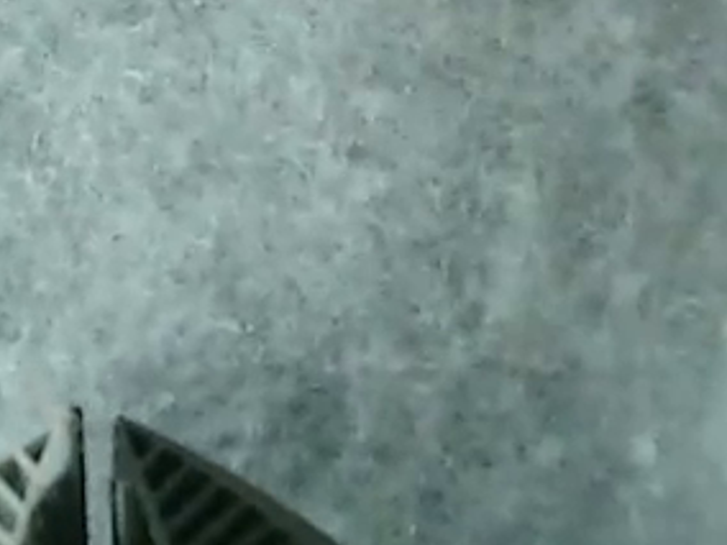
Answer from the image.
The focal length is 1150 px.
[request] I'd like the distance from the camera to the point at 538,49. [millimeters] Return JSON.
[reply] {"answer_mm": 177}
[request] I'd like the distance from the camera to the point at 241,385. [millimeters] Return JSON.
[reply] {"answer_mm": 158}
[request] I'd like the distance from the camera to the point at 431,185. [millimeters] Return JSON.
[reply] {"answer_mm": 169}
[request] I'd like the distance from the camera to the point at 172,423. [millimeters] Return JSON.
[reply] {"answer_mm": 156}
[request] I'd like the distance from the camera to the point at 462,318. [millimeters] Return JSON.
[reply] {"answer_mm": 165}
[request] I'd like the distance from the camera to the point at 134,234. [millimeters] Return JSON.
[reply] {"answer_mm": 161}
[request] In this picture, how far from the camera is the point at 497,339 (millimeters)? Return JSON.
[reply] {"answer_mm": 165}
